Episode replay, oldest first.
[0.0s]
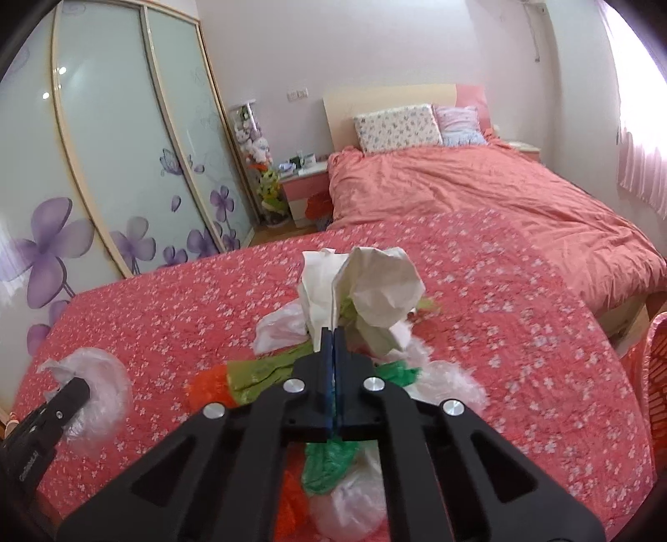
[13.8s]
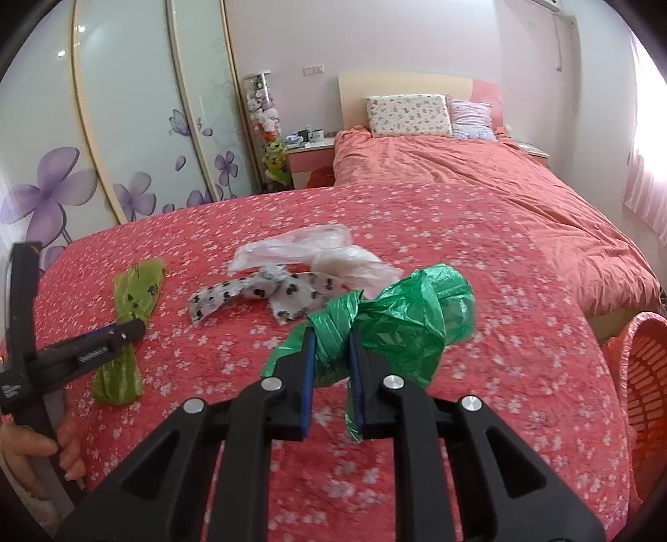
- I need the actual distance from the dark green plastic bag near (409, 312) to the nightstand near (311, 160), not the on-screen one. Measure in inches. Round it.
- Taking depth into account, the dark green plastic bag near (409, 312) and the nightstand near (311, 160) are 79in apart.
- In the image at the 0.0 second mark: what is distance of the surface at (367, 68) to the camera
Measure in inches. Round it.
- The image puts the surface at (367, 68) at a depth of 65in.
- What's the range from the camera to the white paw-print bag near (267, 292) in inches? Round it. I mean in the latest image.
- The camera sees the white paw-print bag near (267, 292) at a depth of 9in.
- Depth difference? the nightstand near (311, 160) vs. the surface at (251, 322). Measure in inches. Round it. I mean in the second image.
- With the surface at (251, 322) set to zero depth, the nightstand near (311, 160) sits at 66in.
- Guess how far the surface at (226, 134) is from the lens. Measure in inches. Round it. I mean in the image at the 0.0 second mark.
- The surface at (226, 134) lies at roughly 75in from the camera.
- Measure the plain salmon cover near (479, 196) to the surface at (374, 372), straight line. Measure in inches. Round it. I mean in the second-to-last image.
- A string stretched from the plain salmon cover near (479, 196) to the surface at (374, 372) would measure 46in.
